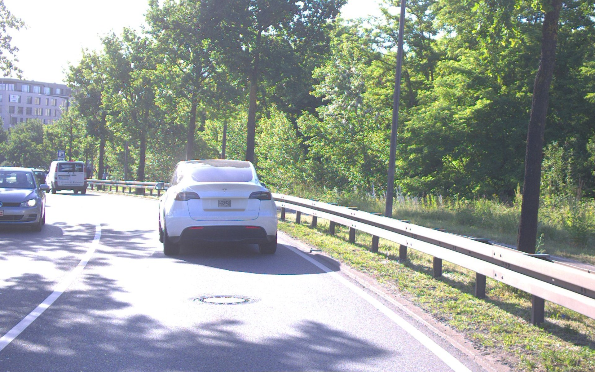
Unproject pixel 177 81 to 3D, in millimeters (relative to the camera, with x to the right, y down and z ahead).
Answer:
(-5377, -4510, 48165)

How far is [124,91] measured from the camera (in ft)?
191

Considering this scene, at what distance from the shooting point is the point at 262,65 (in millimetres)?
35183

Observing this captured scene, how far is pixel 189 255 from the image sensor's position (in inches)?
694

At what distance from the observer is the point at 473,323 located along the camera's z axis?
992cm

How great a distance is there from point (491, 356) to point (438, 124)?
33.8 m

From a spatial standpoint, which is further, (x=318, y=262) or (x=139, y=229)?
(x=139, y=229)

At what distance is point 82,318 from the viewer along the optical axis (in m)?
10.6

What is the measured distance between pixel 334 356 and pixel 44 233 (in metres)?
15.4

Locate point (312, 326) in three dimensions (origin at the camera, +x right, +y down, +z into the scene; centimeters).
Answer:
(16, 137, 1012)

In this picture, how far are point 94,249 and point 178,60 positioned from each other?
1137 inches

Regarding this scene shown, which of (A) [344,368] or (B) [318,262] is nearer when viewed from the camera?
(A) [344,368]

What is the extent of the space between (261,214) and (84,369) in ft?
29.8

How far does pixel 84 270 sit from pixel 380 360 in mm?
7808

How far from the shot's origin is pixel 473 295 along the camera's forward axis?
1197 cm

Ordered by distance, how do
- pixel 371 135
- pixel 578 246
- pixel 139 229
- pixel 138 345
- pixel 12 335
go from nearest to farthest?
pixel 138 345 → pixel 12 335 → pixel 578 246 → pixel 139 229 → pixel 371 135

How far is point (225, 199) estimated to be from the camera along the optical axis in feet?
55.2

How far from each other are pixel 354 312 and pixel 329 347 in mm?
2229

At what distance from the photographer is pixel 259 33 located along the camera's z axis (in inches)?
1382

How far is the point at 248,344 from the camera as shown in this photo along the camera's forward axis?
29.9ft

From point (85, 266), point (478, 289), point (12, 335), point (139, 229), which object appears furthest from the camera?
point (139, 229)

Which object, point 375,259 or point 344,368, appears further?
point 375,259

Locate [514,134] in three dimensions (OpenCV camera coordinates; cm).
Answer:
(848, -183, 4105)
